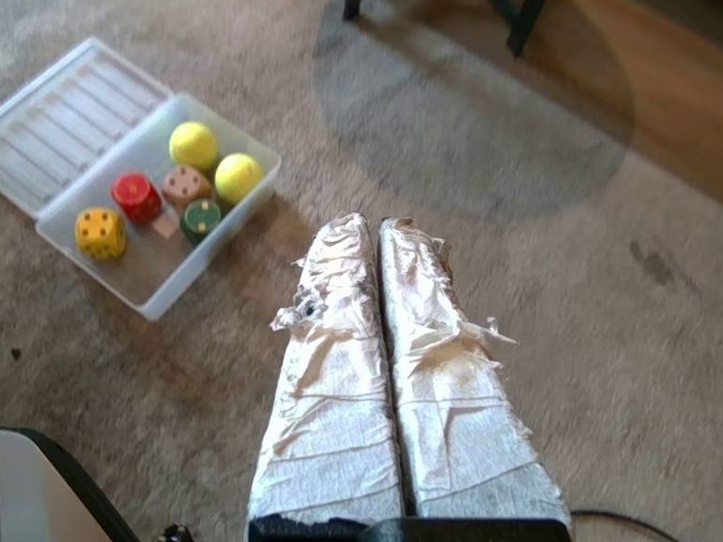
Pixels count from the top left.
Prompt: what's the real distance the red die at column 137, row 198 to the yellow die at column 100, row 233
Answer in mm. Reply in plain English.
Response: Going straight from the red die at column 137, row 198 to the yellow die at column 100, row 233 covers 66 mm.

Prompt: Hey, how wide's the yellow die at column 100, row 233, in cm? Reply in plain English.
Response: For the yellow die at column 100, row 233, the width is 6.2 cm.

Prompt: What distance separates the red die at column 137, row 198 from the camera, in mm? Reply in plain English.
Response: From the viewpoint of this photo, the red die at column 137, row 198 is 775 mm away.

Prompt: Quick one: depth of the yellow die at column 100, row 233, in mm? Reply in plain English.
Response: From the lens, the yellow die at column 100, row 233 is about 750 mm away.

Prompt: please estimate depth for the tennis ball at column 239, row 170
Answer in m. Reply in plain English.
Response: In camera coordinates, the tennis ball at column 239, row 170 has a depth of 0.787 m.

